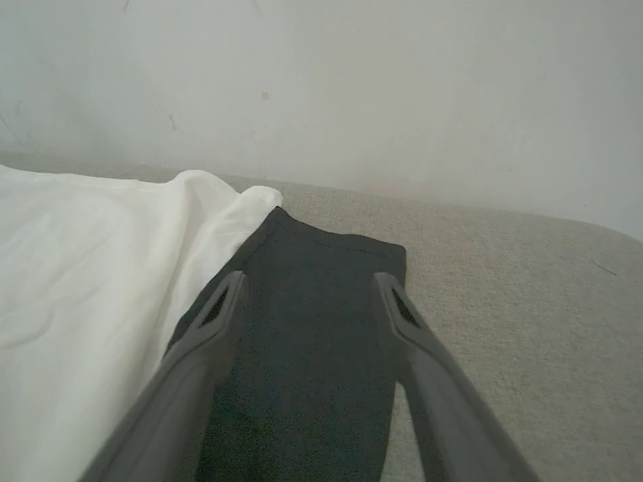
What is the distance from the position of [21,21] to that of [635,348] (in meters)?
0.647

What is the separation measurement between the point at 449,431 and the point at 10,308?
0.216m

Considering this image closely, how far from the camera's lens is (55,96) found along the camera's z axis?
0.409 metres

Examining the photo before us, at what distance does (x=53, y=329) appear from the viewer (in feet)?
0.523

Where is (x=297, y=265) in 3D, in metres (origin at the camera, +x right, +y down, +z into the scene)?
(-0.016, 0.016, 0.217)

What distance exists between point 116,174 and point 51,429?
0.798ft

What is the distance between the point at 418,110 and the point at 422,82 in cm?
3.2

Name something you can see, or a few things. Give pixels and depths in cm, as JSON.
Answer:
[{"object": "black cloth", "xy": [313, 349], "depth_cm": 17.1}, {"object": "pale wall", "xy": [353, 79], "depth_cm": 36.6}]

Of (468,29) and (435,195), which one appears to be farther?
(435,195)

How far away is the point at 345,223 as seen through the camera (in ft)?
0.890

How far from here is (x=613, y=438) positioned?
155mm

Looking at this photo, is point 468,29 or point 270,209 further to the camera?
point 468,29

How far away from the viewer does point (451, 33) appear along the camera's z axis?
1.076 feet

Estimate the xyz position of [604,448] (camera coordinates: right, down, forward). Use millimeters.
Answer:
(131, 96, 151)

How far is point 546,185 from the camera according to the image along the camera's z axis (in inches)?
16.78

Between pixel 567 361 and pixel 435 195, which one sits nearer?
pixel 567 361

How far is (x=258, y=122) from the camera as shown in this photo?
40.9cm

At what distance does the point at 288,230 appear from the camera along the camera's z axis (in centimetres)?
24.3
